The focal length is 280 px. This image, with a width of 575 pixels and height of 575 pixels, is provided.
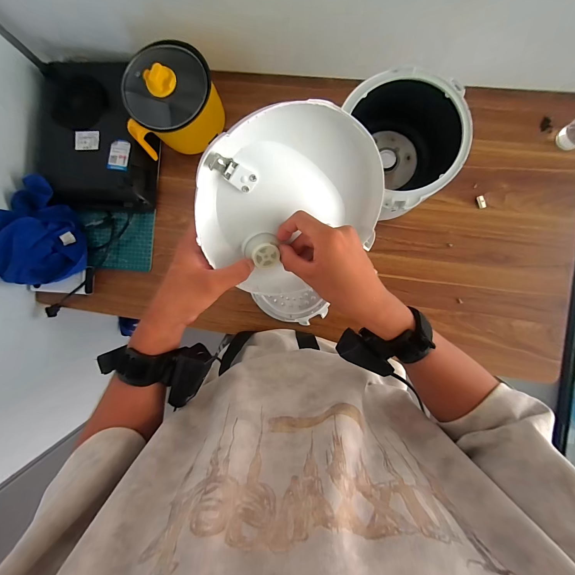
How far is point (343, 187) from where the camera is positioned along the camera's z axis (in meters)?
0.33

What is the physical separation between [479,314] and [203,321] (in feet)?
1.99

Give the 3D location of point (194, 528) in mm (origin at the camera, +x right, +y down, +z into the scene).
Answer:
(-62, 160, 190)

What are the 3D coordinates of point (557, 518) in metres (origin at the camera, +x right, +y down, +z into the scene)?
(0.192, 0.164, 0.208)

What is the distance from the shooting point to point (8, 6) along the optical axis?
1.780 ft

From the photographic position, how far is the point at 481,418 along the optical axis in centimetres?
29.0

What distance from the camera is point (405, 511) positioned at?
208 mm

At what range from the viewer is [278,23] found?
594 mm

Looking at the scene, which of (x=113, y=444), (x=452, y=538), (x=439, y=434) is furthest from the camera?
(x=439, y=434)

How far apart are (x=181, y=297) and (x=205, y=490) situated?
0.16 meters

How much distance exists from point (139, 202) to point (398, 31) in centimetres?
67.2

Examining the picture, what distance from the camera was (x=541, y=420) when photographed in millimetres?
271

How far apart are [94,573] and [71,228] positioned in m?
0.67

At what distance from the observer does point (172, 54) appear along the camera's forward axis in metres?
0.52

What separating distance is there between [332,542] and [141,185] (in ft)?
2.35

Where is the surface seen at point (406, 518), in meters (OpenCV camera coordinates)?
(0.083, 0.162, 0.203)

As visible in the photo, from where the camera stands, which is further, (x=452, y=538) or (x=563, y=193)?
(x=563, y=193)

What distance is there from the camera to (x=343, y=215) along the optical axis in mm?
346

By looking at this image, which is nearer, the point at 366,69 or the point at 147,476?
the point at 147,476

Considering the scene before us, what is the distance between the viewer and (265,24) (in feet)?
1.95

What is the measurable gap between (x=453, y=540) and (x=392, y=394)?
20.4cm

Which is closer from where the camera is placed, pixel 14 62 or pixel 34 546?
pixel 34 546

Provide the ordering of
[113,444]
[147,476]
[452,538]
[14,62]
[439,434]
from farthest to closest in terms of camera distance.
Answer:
1. [14,62]
2. [439,434]
3. [113,444]
4. [147,476]
5. [452,538]
